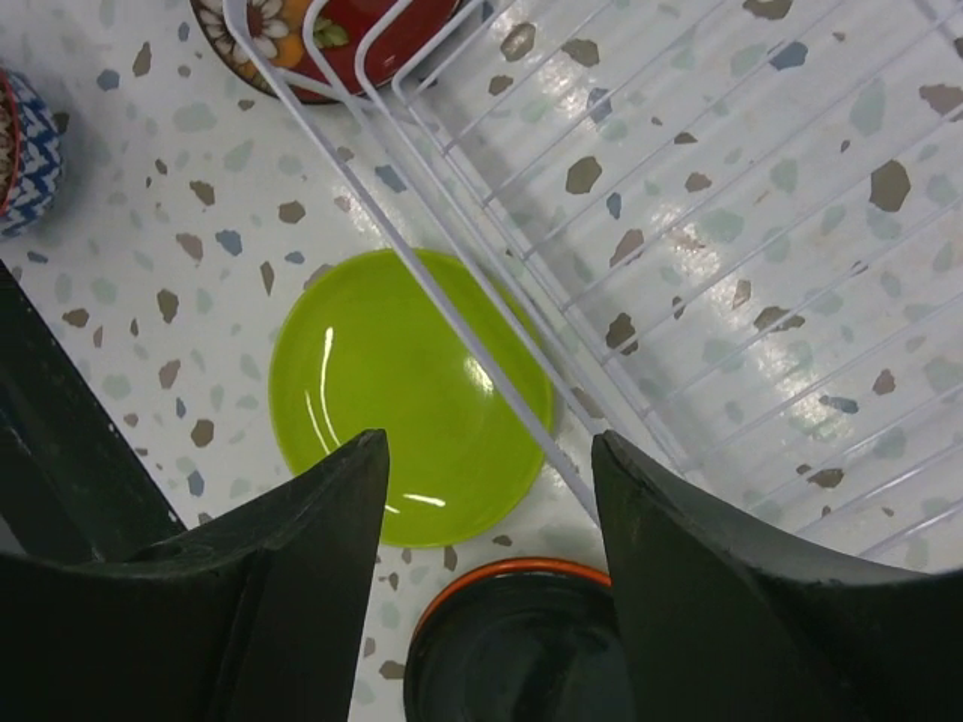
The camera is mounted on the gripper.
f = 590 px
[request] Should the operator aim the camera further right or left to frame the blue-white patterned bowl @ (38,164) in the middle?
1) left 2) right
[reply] 1)
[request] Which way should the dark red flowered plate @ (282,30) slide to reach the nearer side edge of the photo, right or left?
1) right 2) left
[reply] 2)
